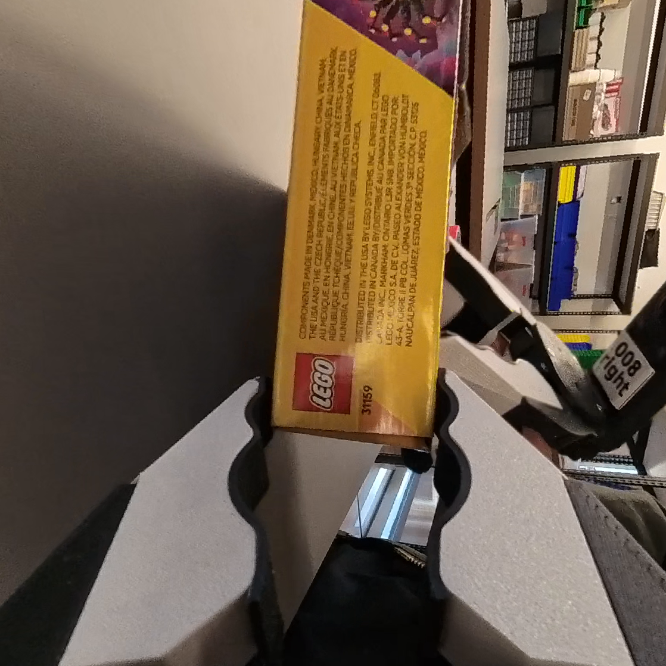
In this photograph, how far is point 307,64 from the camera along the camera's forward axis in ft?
0.454

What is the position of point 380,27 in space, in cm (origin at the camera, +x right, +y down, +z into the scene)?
(1.3, -7.4, 13.7)

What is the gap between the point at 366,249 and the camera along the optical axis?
0.129 m

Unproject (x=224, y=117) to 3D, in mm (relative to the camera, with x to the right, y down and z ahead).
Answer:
(-46, -90, 235)

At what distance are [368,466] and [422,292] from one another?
0.356 metres

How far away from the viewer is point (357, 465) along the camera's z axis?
16.57 inches

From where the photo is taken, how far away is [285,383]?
124 mm

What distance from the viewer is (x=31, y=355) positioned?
0.455 ft

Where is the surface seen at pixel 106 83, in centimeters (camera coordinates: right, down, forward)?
(-6.9, -7.5, 17.2)

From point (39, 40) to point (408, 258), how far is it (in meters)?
0.116

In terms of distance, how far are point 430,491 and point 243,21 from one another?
334.2cm

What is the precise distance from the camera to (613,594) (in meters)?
0.062

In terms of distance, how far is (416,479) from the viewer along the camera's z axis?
11.026 ft

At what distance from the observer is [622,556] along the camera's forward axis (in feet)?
0.226

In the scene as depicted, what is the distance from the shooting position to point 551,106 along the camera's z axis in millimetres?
3921
